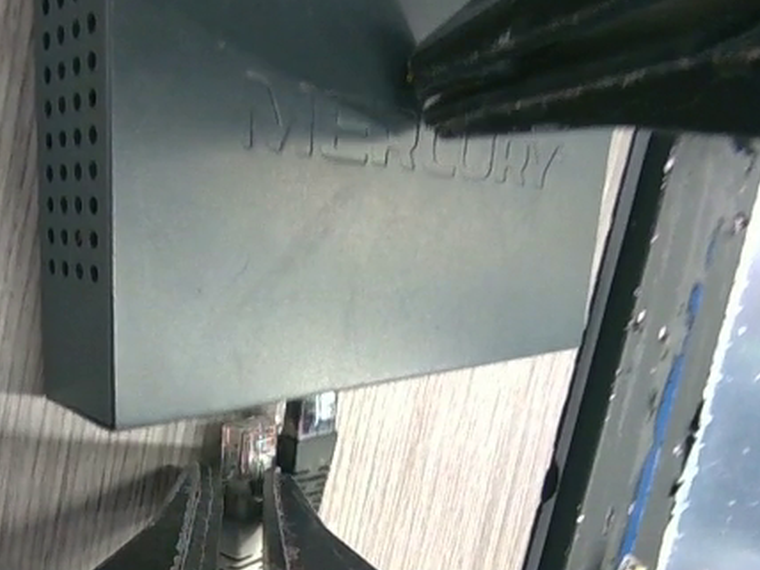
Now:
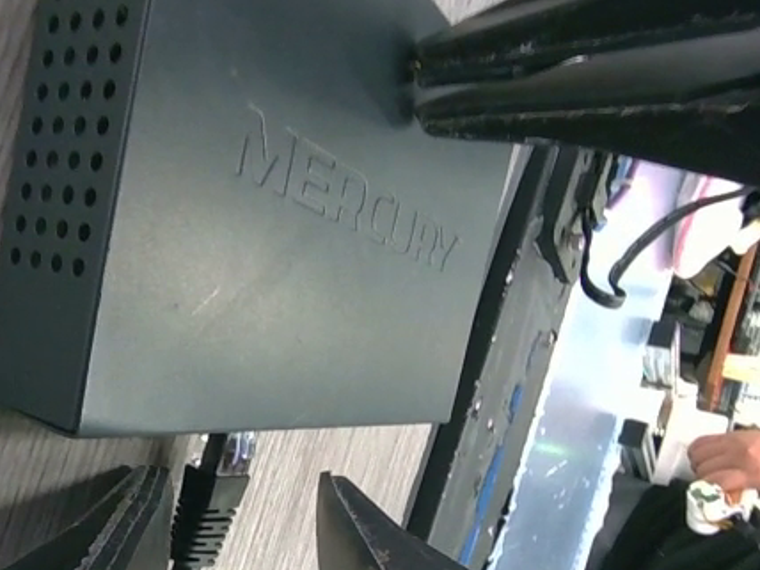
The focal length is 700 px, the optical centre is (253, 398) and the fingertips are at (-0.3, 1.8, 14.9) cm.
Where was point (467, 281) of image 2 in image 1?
[581, 190]
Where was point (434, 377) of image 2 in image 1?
[549, 300]
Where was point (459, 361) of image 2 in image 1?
[588, 275]
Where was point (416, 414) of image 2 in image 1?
[530, 344]
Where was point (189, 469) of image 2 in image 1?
[278, 435]
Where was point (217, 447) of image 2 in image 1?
[294, 413]
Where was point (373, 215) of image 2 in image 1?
[435, 147]
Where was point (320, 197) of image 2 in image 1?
[359, 145]
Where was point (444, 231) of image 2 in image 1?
[539, 143]
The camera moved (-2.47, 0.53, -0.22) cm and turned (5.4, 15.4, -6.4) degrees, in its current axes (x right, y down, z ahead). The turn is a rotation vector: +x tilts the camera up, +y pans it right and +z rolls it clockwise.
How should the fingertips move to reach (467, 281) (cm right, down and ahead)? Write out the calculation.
Same point in image 1: (581, 190)
Lens distortion: small
Without the rotation = (581, 190) rotated by (-5.4, -15.4, 6.4) degrees = (384, 298)
Shift in x = 384 − 467 = -83 px
Pixels from centre = 384 − 253 = 131 px
Depth = (focal length × move right − pixels from centre × move ahead) / shift = (700 × (-2.47) − 131 × (-0.22)) / (-83) = (-1729 − (-28.82)) / (-83) = -1700.18 / (-83) = 20.5 cm
Right of the camera = (x − centre x) × depth / focal length = (467 − 253) × 20.5 / 700 = 6.3 cm
Down from the camera = (y − centre y) × depth / focal length = (281 − 398) × 20.5 / 700 = -3.4 cm
Offset = (right, down, depth) − fingertips = (6.3, -3.4, 20.5) − (-0.3, 1.8, 14.9) = (6.6, -5.2, 5.6) cm
Would the fingertips close on that exact spot? no
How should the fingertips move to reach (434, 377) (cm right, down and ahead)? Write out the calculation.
Same point in image 1: (549, 300)
Lens distortion: small
Without the rotation = (549, 300) rotated by (-5.4, -15.4, 6.4) degrees = (349, 392)
Shift in x = 349 − 434 = -85 px
Pixels from centre = 349 − 253 = 96 px
Depth = (focal length × move right − pixels from centre × move ahead) / shift = (700 × (-2.47) − 96 × (-0.22)) / (-85) = (-1729 − (-21.12)) / (-85) = -1707.88 / (-85) = 20.1 cm
Right of the camera = (x − centre x) × depth / focal length = (434 − 253) × 20.1 / 700 = 5.2 cm
Down from the camera = (y − centre y) × depth / focal length = (377 − 398) × 20.1 / 700 = -0.6 cm
Offset = (right, down, depth) − fingertips = (5.2, -0.6, 20.1) − (-0.3, 1.8, 14.9) = (5.5, -2.4, 5.2) cm
Would the fingertips close on that exact spot? no
